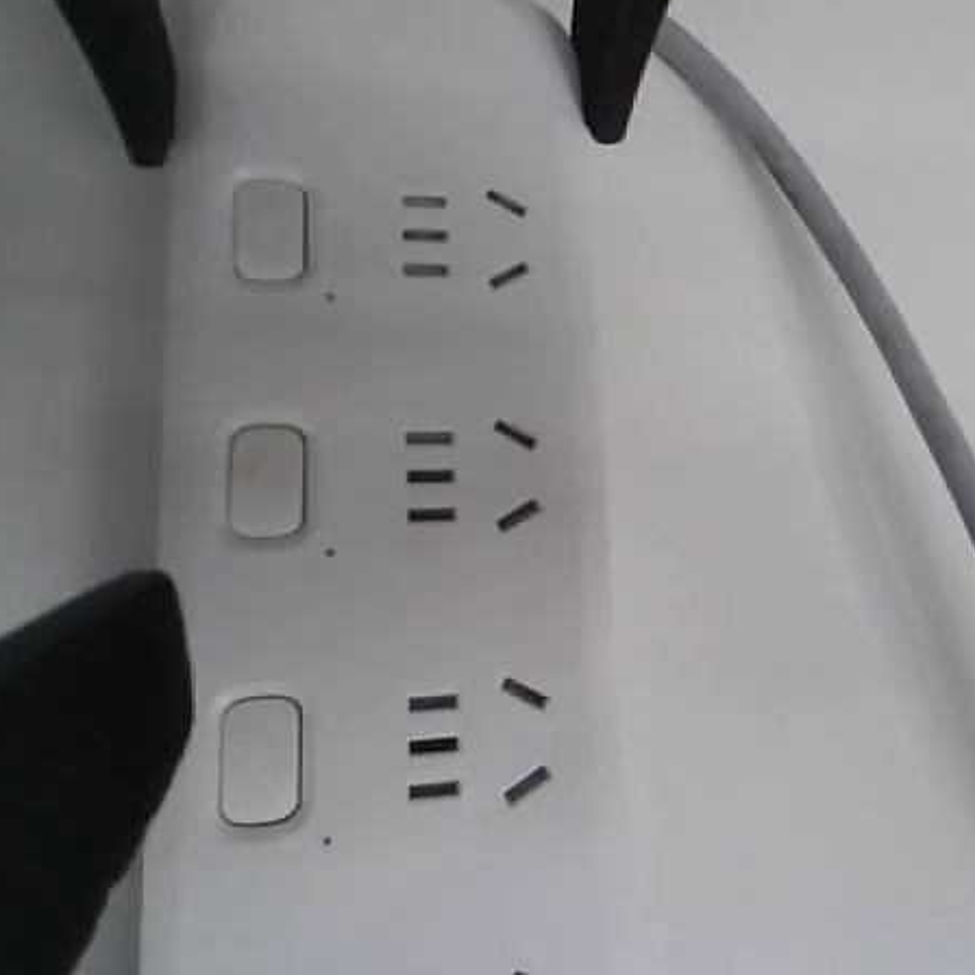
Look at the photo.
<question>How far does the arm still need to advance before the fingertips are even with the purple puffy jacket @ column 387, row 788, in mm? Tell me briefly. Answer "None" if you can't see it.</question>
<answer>None</answer>
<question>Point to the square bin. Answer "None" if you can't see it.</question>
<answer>None</answer>
